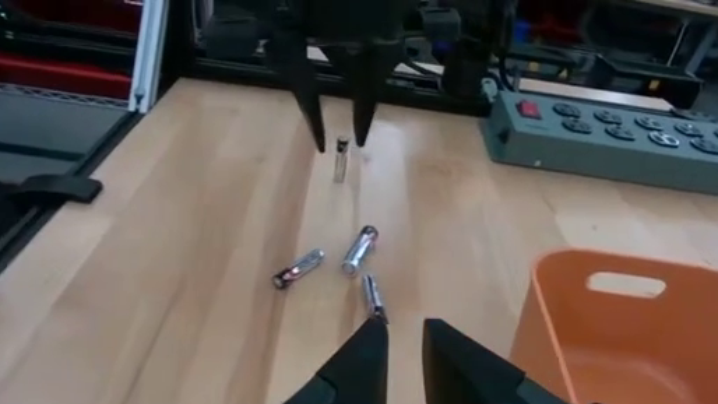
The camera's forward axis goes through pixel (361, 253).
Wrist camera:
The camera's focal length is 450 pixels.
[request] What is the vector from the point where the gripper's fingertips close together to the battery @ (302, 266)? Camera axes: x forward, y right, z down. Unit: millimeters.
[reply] (215, -54, -10)
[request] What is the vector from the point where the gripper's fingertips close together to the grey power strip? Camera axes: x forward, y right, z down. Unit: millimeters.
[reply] (370, 192, -147)
